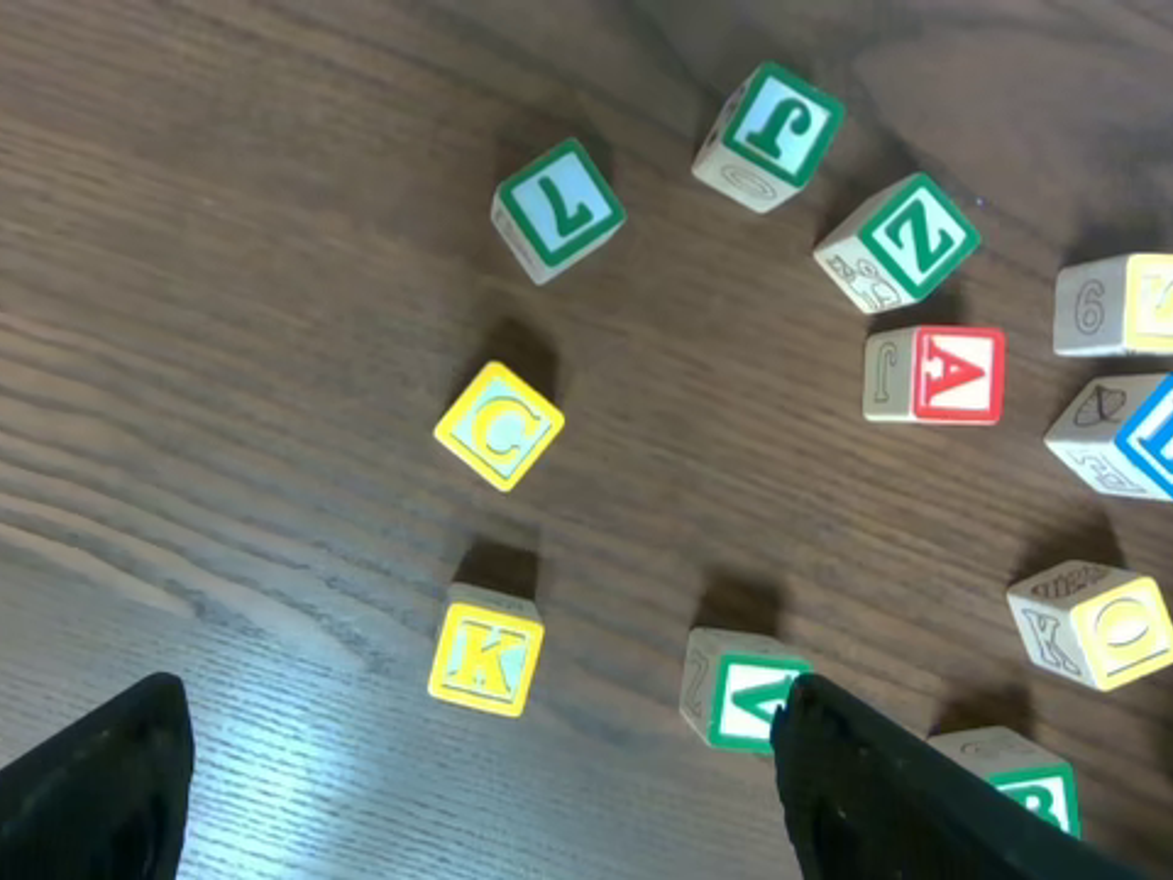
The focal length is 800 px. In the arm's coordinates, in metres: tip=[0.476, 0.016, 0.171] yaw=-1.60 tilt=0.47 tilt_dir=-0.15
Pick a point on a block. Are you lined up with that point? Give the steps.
Block: pixel (954, 375)
Spot straight below the gripper: (443, 542)
Error right in the image ~ 0.158 m
Error up in the image ~ 0.057 m
Image right, in the arm's axes = (cos(yaw), sin(yaw)) = (cos(-1.60), sin(-1.60)) = (-0.029, -1.000)
Image up, in the arm's axes = (-sin(yaw), cos(yaw)) = (1.000, -0.029)
Move = error right * image right + error up * image up = 0.158 * (-0.029, -1.000) + 0.057 * (1.000, -0.029) = (0.052, -0.160) m
Goal = tip + move = (0.476, 0.016) + (0.052, -0.160) = (0.528, -0.144) m
Distance to move = sqrt(0.052**2 + (-0.160)**2) = 0.168 m
Lined up (within 0.02 m)? 0.168 >= 0.02, so no
